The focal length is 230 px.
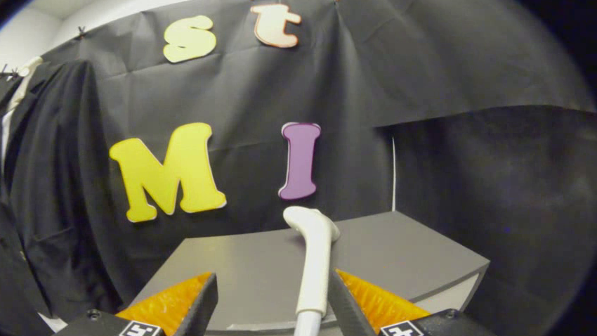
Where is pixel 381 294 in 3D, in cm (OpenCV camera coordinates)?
(5.1, 8.3, 10.6)

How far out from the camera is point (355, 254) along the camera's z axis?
13.47 inches

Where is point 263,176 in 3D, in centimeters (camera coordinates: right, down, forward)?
(-11.8, 3.3, 75.2)

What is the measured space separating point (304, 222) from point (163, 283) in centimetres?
26.3

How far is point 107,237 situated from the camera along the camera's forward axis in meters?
0.536

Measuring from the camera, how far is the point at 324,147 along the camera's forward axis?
809 millimetres

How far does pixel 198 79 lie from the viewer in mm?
664

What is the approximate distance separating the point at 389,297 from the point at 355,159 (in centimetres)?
72.6

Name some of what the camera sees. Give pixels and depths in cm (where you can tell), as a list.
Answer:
- dark garment (46, 197)
- black cloth wall (418, 71): 48.9 cm
- steamer (313, 261): 26.2 cm
- grey table (383, 261): 30.7 cm

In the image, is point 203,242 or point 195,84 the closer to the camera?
point 203,242

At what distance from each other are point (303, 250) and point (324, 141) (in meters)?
0.513

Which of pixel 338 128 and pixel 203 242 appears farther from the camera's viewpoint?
pixel 338 128

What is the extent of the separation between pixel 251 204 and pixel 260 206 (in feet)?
0.100

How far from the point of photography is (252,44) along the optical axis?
698 mm

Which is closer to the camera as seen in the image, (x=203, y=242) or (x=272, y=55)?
(x=203, y=242)

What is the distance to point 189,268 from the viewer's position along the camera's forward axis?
32.2 cm

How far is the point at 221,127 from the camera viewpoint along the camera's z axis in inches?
27.43

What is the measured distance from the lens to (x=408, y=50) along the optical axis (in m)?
0.497
